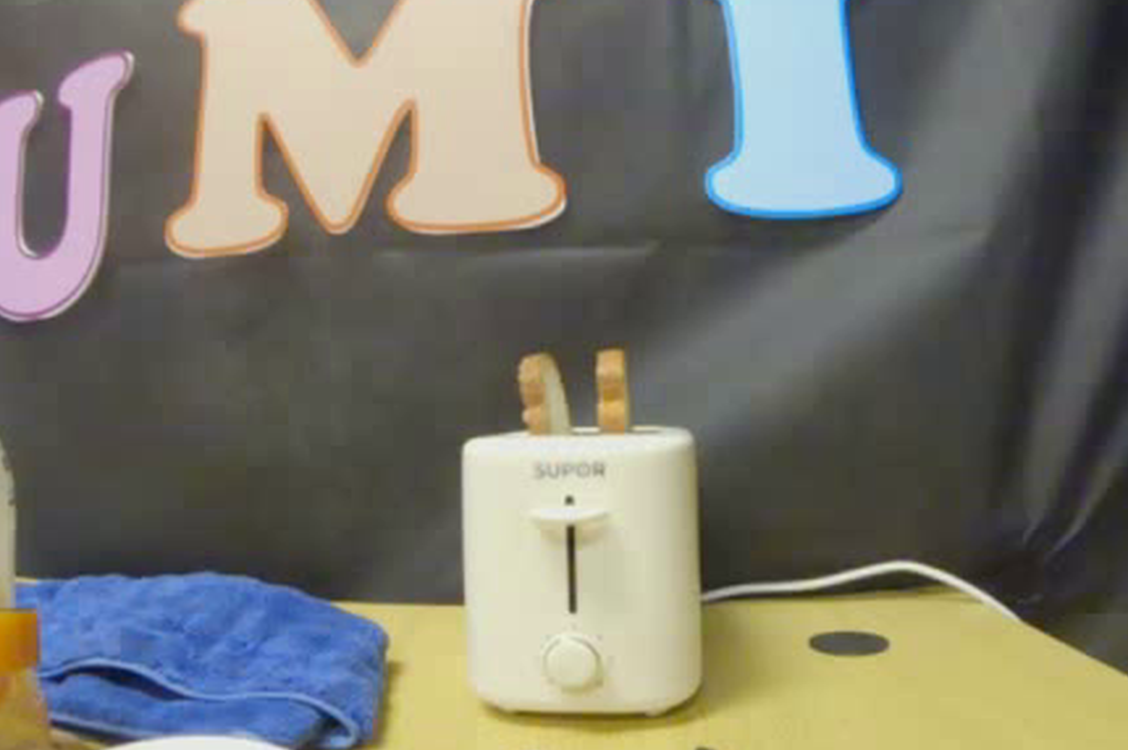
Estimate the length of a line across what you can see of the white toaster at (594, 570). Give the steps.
Physical size ≈ 13.6 cm
Endpoints: (465, 570), (699, 570)
Apparent size = 699 - 465 = 234 px
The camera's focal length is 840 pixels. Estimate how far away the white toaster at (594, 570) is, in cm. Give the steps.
Depth = focal length × physical size / apparent size = 840 × 13.6 / 234 = 48.8 cm
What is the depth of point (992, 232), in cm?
73.7
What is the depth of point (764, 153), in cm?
75.8
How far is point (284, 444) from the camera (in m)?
0.773
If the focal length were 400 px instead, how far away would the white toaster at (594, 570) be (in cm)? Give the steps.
Depth = focal length × physical size / apparent size = 400 × 13.6 / 234 = 23.2 cm
